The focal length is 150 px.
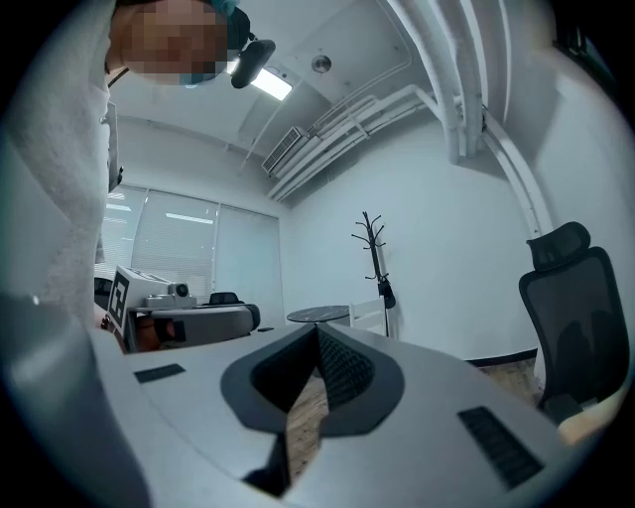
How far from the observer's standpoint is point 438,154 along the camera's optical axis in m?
1.20

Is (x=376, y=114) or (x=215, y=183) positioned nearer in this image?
(x=376, y=114)

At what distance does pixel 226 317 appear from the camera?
11.2cm

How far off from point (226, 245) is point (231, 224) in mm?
346

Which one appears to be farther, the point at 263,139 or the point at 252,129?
the point at 263,139

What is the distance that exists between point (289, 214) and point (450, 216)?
2.63 metres

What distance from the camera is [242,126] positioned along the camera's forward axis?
1857mm

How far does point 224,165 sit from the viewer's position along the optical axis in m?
2.18

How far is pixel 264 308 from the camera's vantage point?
2.20 meters

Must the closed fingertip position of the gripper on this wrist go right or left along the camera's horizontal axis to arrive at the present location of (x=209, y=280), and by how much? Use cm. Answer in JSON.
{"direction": "left", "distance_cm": 141.0}

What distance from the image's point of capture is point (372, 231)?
1554 millimetres

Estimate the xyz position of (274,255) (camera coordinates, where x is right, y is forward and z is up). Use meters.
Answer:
(-0.740, 2.573, -0.120)

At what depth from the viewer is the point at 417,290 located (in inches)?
51.38

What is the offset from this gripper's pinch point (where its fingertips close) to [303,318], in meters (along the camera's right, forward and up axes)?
(-0.123, 1.270, -0.633)

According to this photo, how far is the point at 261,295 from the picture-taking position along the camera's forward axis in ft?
7.30

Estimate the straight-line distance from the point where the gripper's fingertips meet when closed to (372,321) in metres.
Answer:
1.29

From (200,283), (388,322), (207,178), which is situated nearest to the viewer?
(388,322)

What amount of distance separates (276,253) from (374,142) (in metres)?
2.35

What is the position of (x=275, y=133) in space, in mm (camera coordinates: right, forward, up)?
(-674, 2057, 1892)

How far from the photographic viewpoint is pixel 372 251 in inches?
58.70

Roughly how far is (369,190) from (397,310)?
145.1 centimetres

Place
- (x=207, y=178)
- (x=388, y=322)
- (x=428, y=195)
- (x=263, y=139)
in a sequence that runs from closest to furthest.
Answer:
(x=428, y=195)
(x=388, y=322)
(x=207, y=178)
(x=263, y=139)

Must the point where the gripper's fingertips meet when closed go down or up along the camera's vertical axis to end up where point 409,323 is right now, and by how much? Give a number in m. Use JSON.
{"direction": "down", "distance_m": 0.724}

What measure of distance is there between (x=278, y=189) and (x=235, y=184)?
75.3cm

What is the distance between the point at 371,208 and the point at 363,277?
839mm

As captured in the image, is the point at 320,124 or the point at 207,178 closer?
the point at 320,124

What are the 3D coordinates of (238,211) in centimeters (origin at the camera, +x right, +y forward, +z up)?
(-127.1, 225.1, 60.2)
